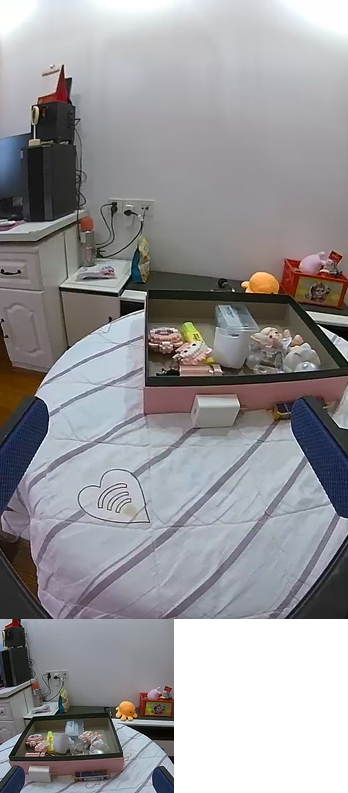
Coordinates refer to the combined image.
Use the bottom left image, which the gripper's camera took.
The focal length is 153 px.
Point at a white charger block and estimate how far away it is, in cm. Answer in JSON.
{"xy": [40, 773], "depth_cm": 32.5}
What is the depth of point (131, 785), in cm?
31.2
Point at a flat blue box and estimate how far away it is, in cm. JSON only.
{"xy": [92, 774], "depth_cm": 33.9}
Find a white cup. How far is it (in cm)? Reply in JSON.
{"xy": [62, 744], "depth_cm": 40.4}
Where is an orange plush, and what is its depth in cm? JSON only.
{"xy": [126, 709], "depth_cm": 125.9}
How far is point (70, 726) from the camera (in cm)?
50.6
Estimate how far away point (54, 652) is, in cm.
141.3
